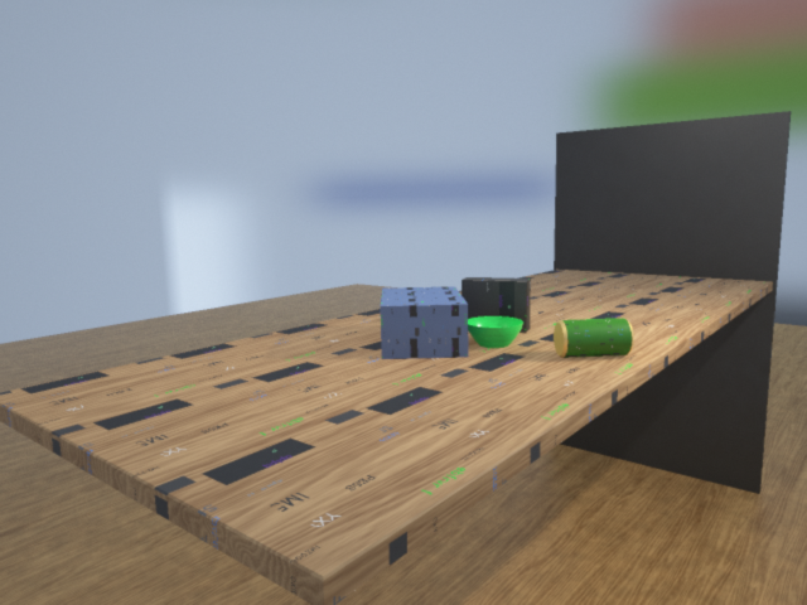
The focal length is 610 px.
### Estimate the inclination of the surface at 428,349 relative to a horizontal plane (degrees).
90

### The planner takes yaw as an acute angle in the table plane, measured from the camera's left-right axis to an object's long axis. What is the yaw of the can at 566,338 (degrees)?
4

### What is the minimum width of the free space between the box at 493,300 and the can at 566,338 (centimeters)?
16.7

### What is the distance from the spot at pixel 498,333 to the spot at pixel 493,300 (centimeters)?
17.6

